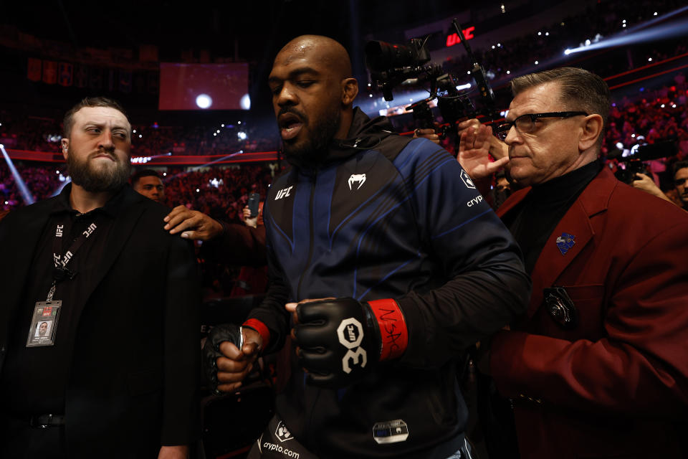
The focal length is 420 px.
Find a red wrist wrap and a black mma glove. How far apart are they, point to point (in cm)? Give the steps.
Red wrist wrap: at (390, 328), depth ≈ 61.8 cm
Black mma glove: at (347, 339), depth ≈ 59.1 cm
Offset across the image ≈ 6.6 cm
Depth offset = 61.8 − 59.1 = 2.7 cm
Total distance = √(offset across the image² + depth offset²) = √(6.6² + 2.7²) = 7.1 cm
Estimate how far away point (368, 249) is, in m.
0.741
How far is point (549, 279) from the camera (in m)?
0.837
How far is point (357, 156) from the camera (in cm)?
83.9
